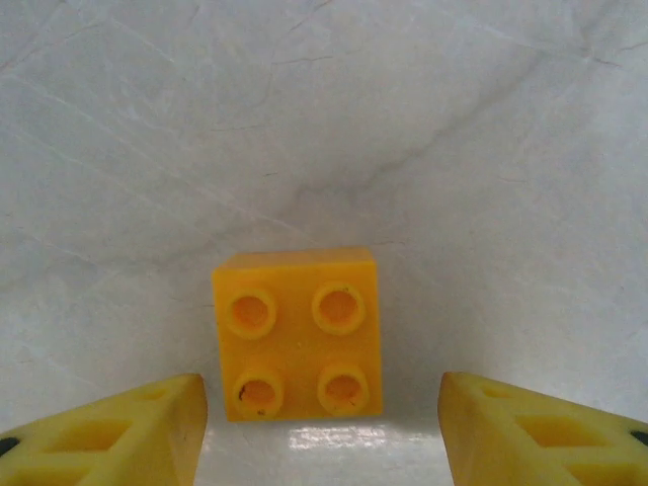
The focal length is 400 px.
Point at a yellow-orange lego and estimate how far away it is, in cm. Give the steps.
Position in the image: (297, 334)
Opposite edges: (218, 341), (380, 330)
Size in the image = sqrt((380 - 218)^2 + (341 - 330)^2) = 162 px
Actual size: about 3.1 cm
Distance from the camera = focal length * actual size / size in the image = 400 * 3.1 / 162 = 7.7 cm
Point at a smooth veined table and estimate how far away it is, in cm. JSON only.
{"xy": [456, 122], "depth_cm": 8.9}
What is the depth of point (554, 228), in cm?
9.2
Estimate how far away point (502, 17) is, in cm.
8.6
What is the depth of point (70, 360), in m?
0.098
